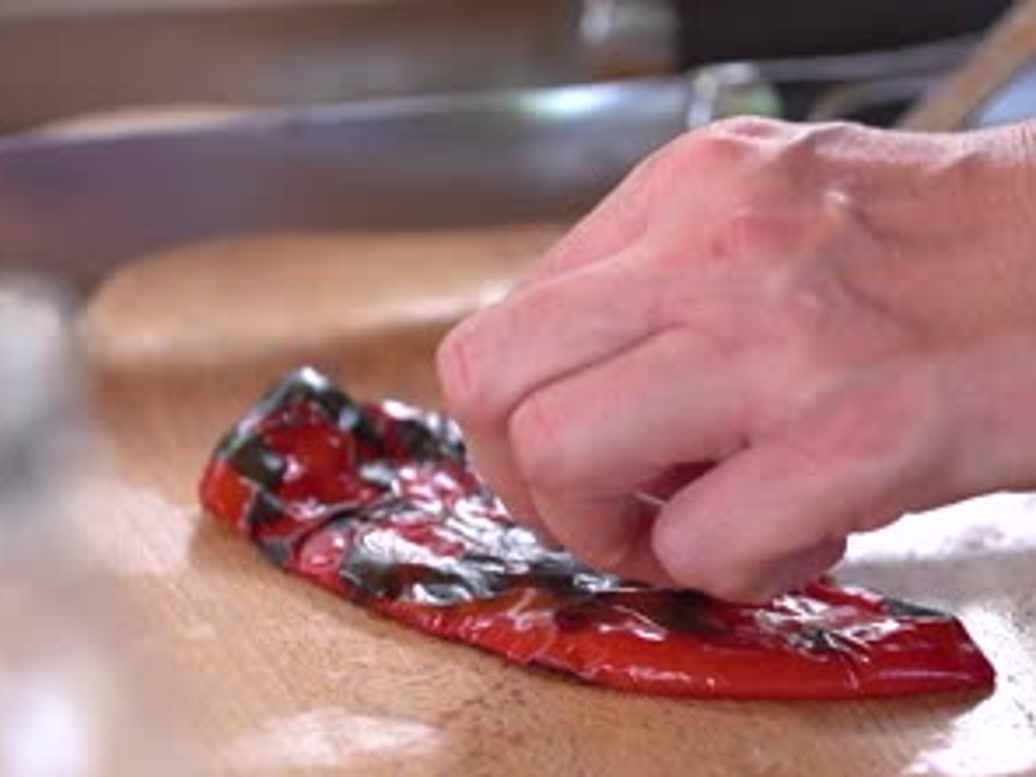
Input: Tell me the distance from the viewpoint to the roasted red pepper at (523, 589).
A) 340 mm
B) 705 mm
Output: B
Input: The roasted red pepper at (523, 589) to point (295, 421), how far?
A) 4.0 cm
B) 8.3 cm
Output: B
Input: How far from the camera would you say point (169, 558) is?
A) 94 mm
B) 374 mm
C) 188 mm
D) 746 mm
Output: D
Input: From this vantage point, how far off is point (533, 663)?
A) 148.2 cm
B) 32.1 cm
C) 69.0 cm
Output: C
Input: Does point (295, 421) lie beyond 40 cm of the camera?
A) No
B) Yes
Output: B
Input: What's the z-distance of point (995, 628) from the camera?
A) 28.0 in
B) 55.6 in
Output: A
